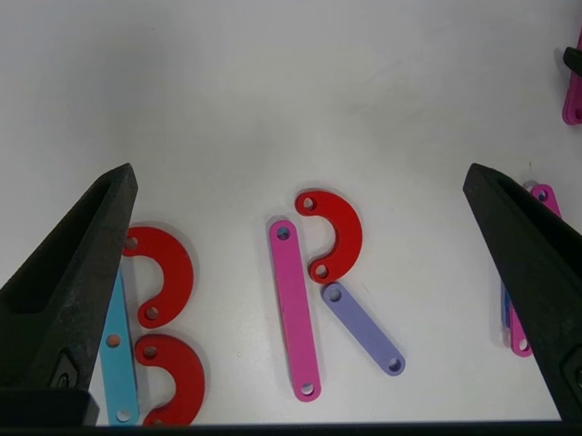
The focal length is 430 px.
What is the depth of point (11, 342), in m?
0.07
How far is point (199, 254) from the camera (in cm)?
30.4
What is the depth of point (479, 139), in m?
0.34
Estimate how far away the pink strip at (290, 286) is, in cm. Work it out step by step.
Actual size ~ 13.3 cm
Edge pixels: (281, 220), (308, 401)
Size in the image = sqrt((308 - 281)**2 + (401 - 220)**2) = 183 px
Depth = focal length * actual size / size in the image = 430 * 13.3 / 183 = 31.3 cm
